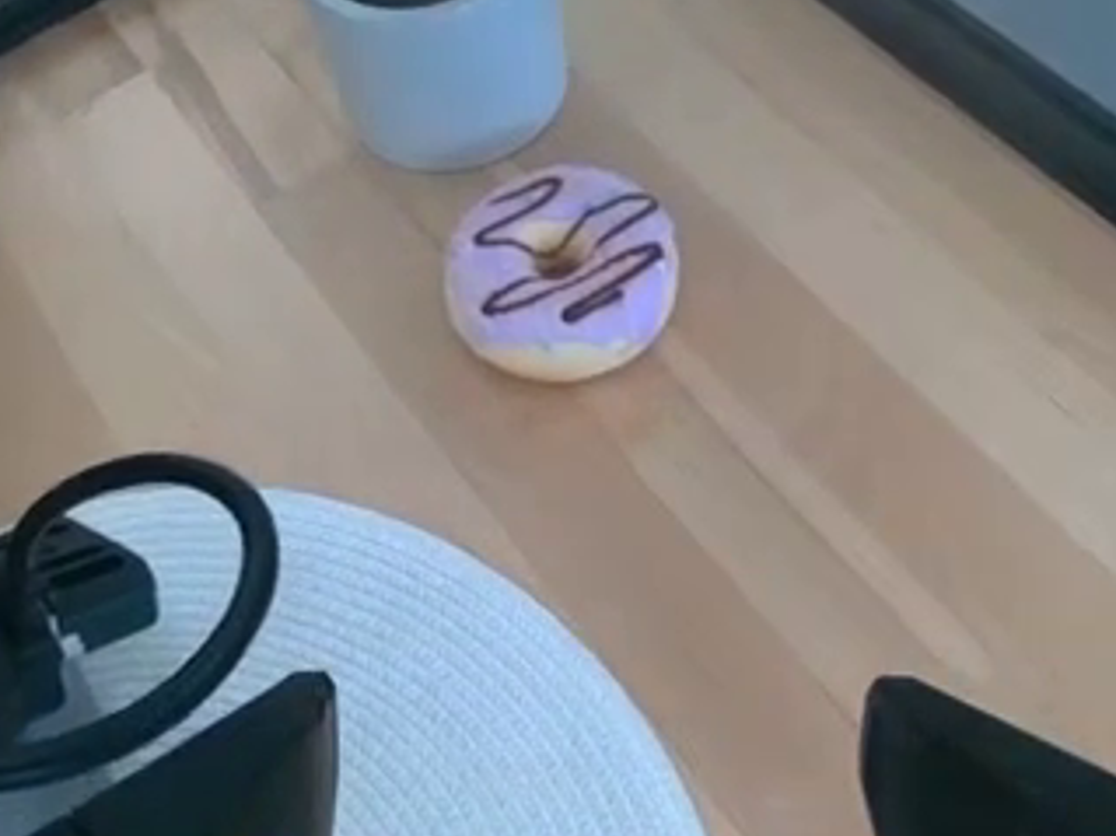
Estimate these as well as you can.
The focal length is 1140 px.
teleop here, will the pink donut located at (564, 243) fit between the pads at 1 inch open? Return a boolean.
False

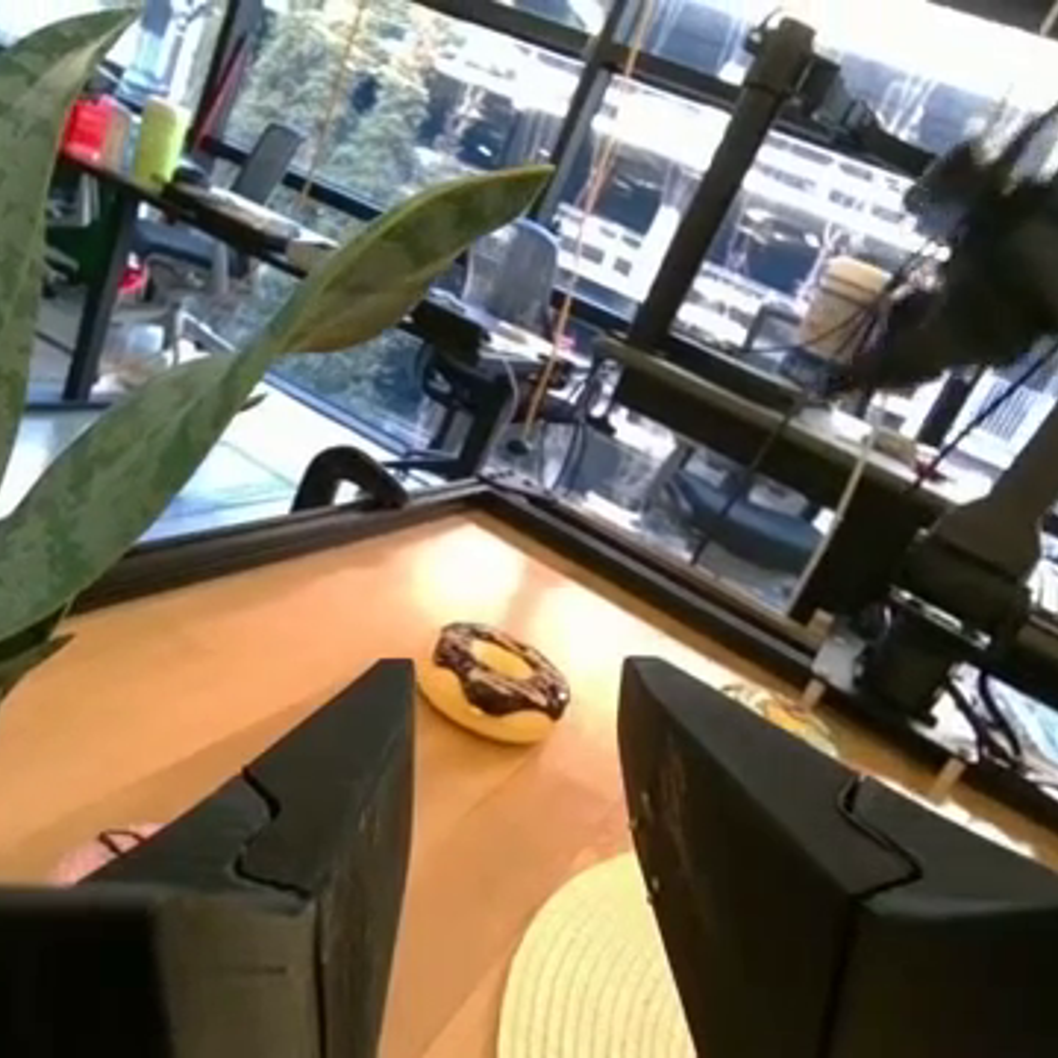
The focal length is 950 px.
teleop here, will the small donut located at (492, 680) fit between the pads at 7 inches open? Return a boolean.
True

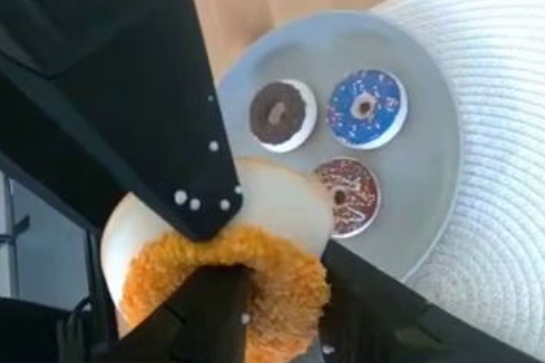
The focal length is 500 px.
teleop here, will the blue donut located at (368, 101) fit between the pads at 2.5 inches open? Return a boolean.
True

